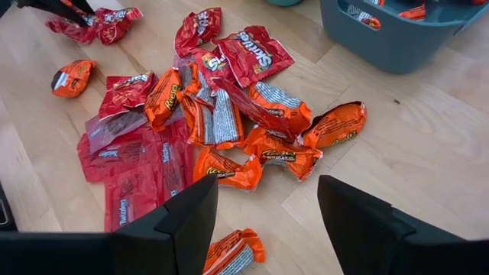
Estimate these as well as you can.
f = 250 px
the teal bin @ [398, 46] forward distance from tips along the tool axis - 13 centimetres.
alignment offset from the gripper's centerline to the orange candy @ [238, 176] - 2 centimetres to the left and 5 centimetres down.
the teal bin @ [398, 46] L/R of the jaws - Right.
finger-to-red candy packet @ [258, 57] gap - 20 centimetres.
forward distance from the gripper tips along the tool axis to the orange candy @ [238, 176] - 10 centimetres.
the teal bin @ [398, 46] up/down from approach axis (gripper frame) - 6 centimetres up.
